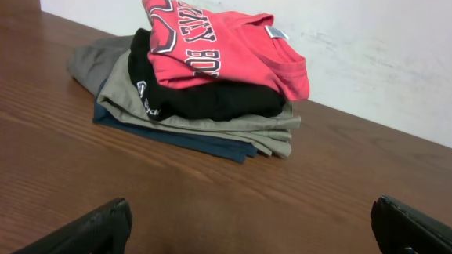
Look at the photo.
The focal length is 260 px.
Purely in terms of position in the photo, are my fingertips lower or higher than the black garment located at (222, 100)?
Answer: lower
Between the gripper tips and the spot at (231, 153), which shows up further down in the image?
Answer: the gripper tips
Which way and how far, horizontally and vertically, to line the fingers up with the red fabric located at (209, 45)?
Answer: left 5.8 cm, up 1.2 cm
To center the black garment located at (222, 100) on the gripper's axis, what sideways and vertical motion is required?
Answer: left 4.0 cm, down 5.3 cm
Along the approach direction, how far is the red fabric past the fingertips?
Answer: 28.2 cm
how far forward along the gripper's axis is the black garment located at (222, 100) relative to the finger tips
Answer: 24.7 cm
